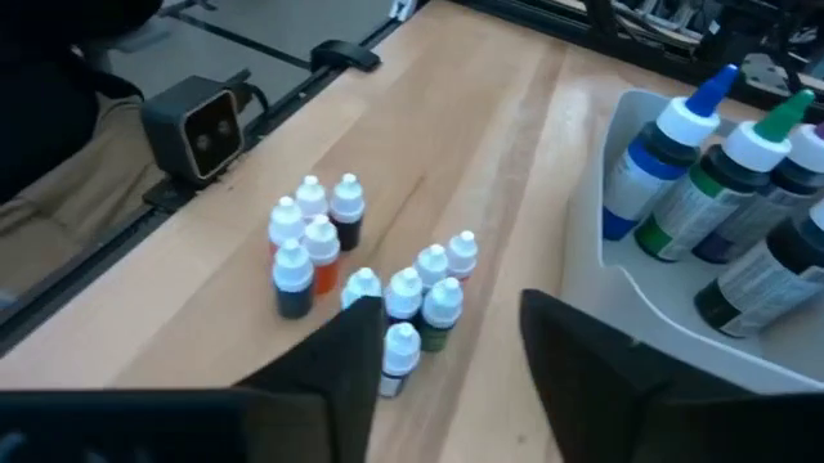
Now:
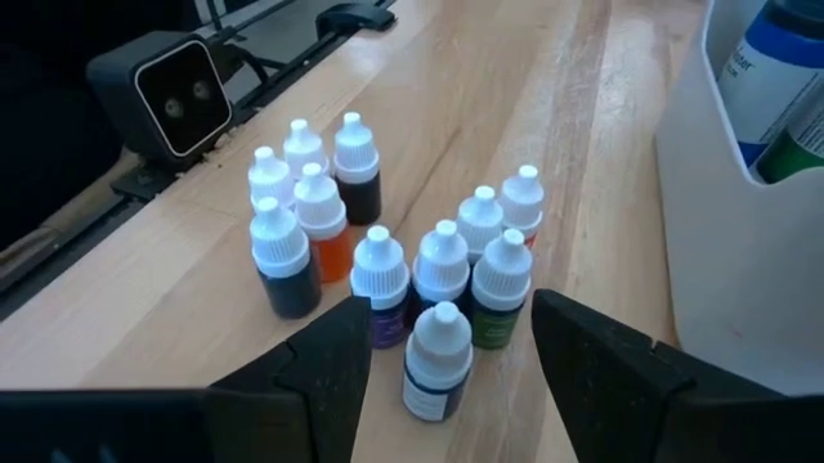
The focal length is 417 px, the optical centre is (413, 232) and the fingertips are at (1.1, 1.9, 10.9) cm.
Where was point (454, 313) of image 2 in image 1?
[410, 330]
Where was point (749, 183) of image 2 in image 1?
[599, 264]
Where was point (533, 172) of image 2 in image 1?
[471, 236]
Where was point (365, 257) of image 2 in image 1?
[354, 286]
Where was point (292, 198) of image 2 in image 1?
[302, 234]
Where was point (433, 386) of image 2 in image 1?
[391, 373]
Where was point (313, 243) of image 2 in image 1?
[316, 268]
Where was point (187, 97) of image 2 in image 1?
[214, 132]
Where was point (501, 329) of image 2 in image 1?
[438, 340]
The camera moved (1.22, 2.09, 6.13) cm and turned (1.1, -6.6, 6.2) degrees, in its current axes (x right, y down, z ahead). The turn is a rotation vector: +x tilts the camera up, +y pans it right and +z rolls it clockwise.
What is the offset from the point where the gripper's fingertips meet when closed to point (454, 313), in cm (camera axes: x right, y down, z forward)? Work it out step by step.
In image 1: (410, 330)
Lens distortion: small
With the camera's turn undone = (410, 330) rotated by (-1.1, 6.6, -6.2) degrees = (469, 336)
Parallax in y = 336 - 313 = 23 px
Pixels from centre = 336 - 232 = 104 px
Depth = (focal length · move down - pixels from centre · move ahead) / parallax = (417 · 2.09 - 104 · 6.13) / 23 = (871.53 - 637.52) / 23 = 234.01 / 23 = 10.2 cm
Right of the camera = (x - centre x) · depth / focal length = (454 - 413) · 10.2 / 417 = 1.0 cm
Down from the camera = (y - centre y) · depth / focal length = (313 - 232) · 10.2 / 417 = 2.0 cm
Offset = (right, down, depth) - fingertips = (1.0, 2.0, 10.2) - (1.1, 1.9, 10.9) = (-0.1, 0.1, -0.7) cm
Is that point where the fingertips would close? yes
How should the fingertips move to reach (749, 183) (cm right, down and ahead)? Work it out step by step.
In image 1: (599, 264)
Lens distortion: small
With the camera's turn undone = (599, 264) rotated by (-1.1, 6.6, -6.2) degrees = (663, 250)
Parallax in x = 663 - 749 = -86 px
Pixels from centre = 663 - 413 = 250 px
Depth = (focal length · move right - pixels from centre · move ahead) / parallax = (417 · 1.22 - 250 · 6.13) / (-86) = (508.74 - 1532.5) / (-86) = -1023.76 / (-86) = 11.9 cm
Right of the camera = (x - centre x) · depth / focal length = (749 - 413) · 11.9 / 417 = 9.6 cm
Down from the camera = (y - centre y) · depth / focal length = (183 - 232) · 11.9 / 417 = -1.4 cm
Offset = (right, down, depth) - fingertips = (9.6, -1.4, 11.9) - (1.1, 1.9, 10.9) = (8.5, -3.3, 1.0) cm
Is that point where the fingertips would close? no
